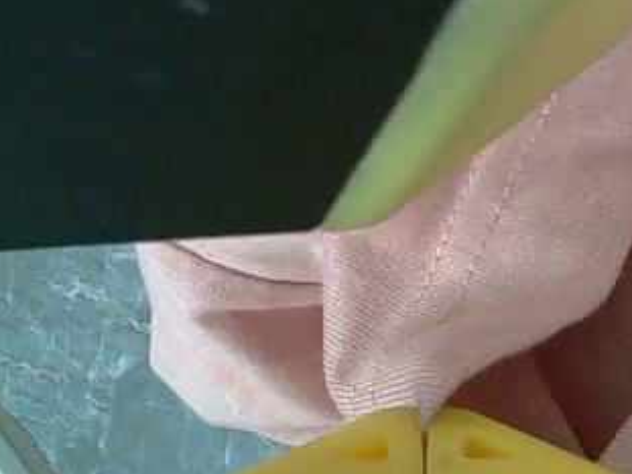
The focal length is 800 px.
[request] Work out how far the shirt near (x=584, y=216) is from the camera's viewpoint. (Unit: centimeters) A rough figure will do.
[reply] 10cm
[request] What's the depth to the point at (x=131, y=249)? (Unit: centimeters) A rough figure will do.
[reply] 25cm
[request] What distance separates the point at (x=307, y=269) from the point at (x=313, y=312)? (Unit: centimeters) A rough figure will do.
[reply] 1cm
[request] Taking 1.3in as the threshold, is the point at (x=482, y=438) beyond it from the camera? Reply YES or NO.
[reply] YES
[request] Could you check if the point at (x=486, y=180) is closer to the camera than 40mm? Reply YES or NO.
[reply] NO
